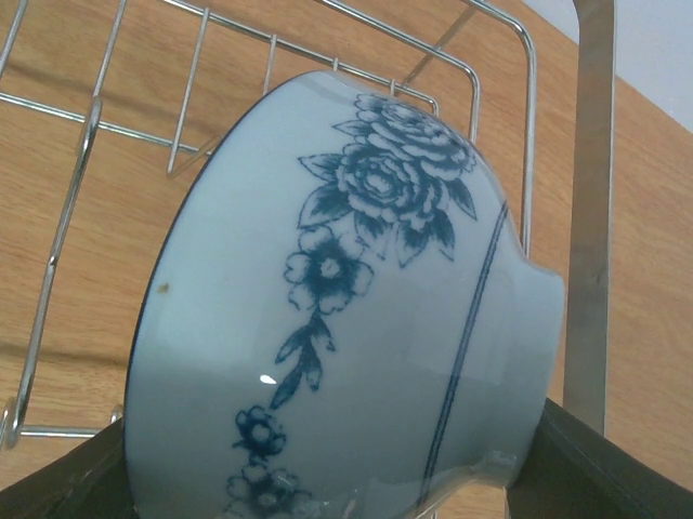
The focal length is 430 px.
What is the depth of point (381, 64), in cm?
24.1
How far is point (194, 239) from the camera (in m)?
0.066
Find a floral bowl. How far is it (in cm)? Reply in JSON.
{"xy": [344, 343], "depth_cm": 6.5}
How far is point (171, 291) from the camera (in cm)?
6.4
